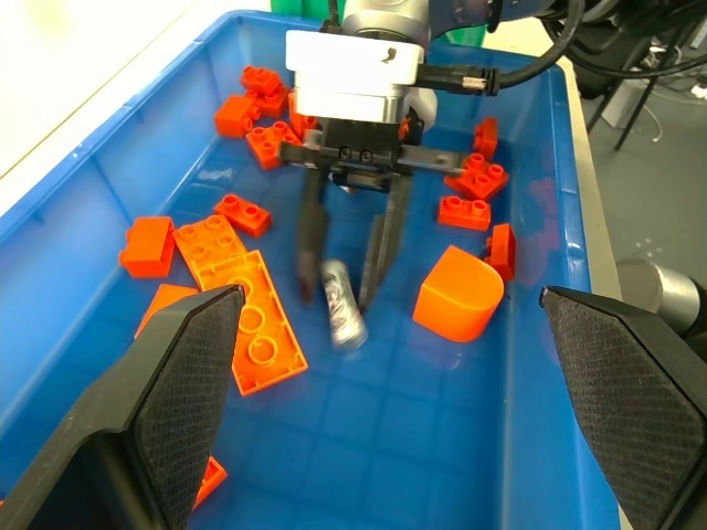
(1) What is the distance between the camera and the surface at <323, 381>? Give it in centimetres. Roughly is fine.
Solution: 20 cm
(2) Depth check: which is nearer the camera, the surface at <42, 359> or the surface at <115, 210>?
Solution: the surface at <42, 359>
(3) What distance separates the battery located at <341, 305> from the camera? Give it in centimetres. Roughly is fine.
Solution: 21 cm
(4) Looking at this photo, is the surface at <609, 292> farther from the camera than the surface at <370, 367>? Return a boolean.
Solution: true
